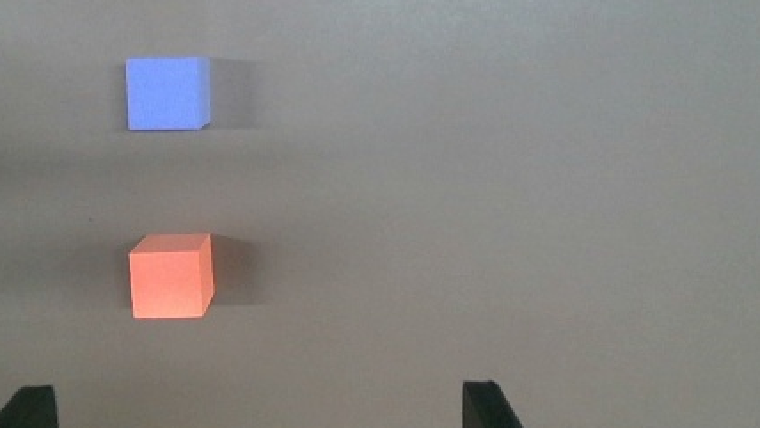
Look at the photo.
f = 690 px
**Is the end effector's horizontal position to the right of the purple block @ (167, 93)?**
Yes

**Which side of the orange block @ (171, 276) are the gripper jaws on in the image, right or left?**
Right

**Which direction on screen, down or up, brings the orange block @ (171, 276) to the purple block @ (167, 93)?**
Up

**Quick check: if the gripper pushes 10 in straight ahead, do the fingertips stop short of the orange block @ (171, 276)?**
Yes

